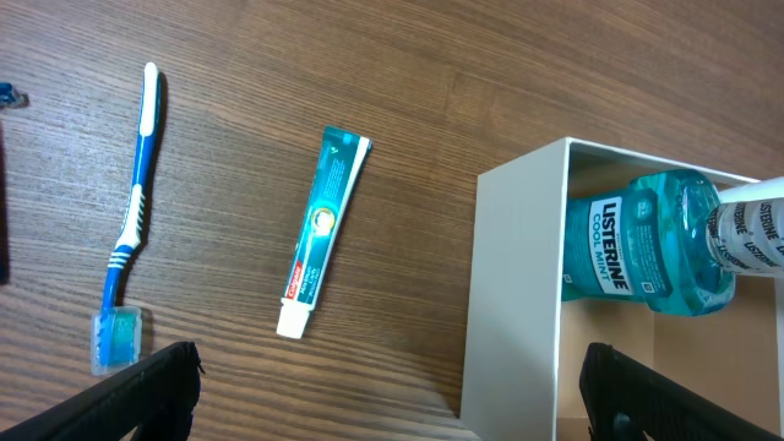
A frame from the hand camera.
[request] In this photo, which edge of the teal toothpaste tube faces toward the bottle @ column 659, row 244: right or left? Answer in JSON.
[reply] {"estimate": "right"}
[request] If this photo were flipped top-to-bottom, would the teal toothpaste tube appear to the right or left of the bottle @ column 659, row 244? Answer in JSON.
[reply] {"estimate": "left"}
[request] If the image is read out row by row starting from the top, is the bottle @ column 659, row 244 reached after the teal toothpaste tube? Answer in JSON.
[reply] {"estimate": "yes"}
